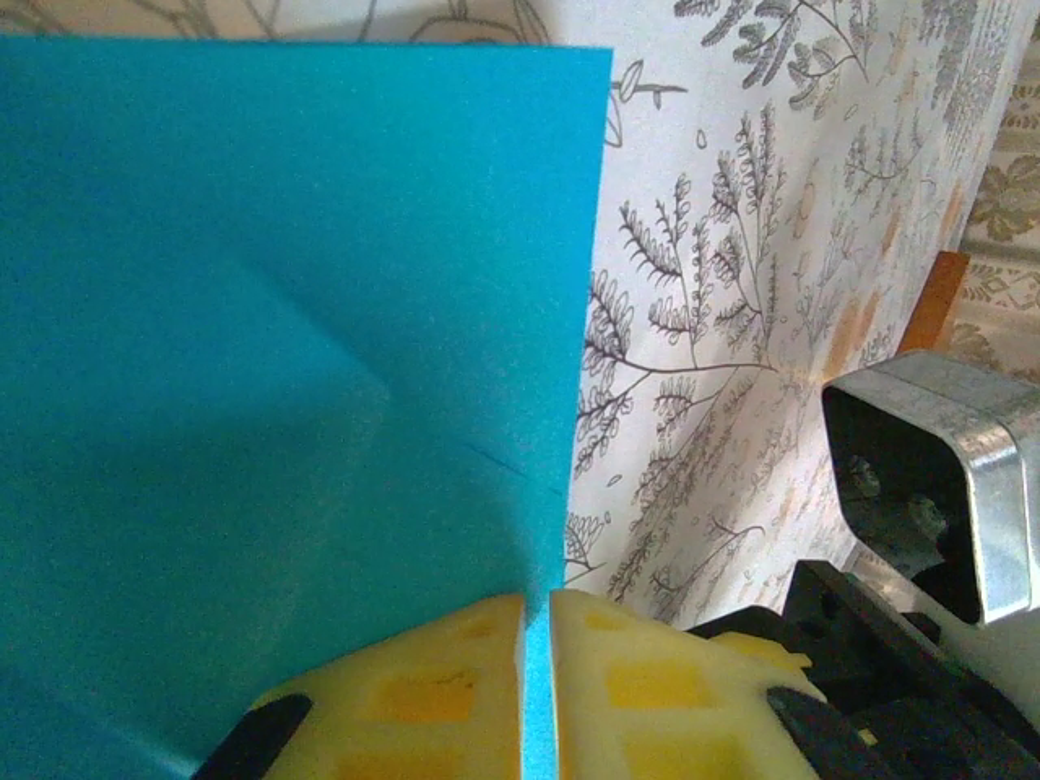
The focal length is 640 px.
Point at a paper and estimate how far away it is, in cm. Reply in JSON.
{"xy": [277, 358], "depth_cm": 5.2}
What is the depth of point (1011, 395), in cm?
10.9
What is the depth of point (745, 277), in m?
0.139
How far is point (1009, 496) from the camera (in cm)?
10.3
